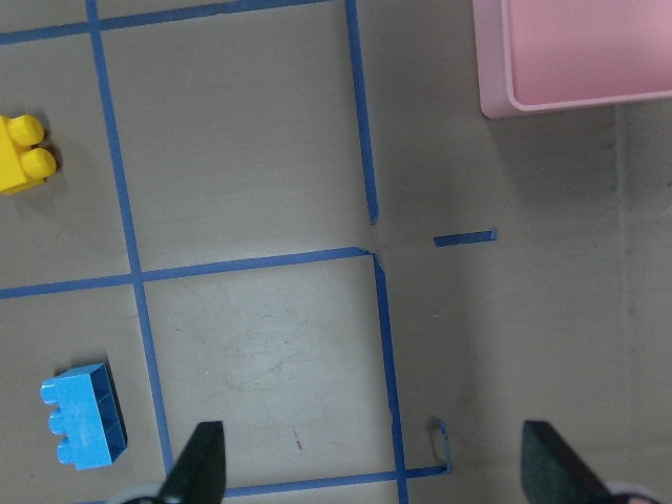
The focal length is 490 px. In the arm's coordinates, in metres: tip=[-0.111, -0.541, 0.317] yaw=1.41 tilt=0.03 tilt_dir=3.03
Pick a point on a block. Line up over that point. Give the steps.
Block: pixel (85, 417)
Where the gripper would land: (354, 284)
Error right in the picture ≈ -0.262 m
Error up in the picture ≈ -0.122 m
Picture right, in the arm's axes = (cos(yaw), sin(yaw)) = (cos(1.41), sin(1.41)) = (0.160, 0.987)
Picture up, in the arm's axes = (-sin(yaw), cos(yaw)) = (-0.987, 0.160)
Move = error right × picture right + error up × picture up = -0.262 × (0.160, 0.987) + (-0.122) × (-0.987, 0.160) = (0.078, -0.278) m
Goal = tip + move = (-0.111, -0.541) + (0.078, -0.278) = (-0.033, -0.819) m
Length of the move = √(0.078² + (-0.278)²) = 0.289 m
Lined up before the move (within 0.02 m)? 0.289 ≥ 0.02, so no
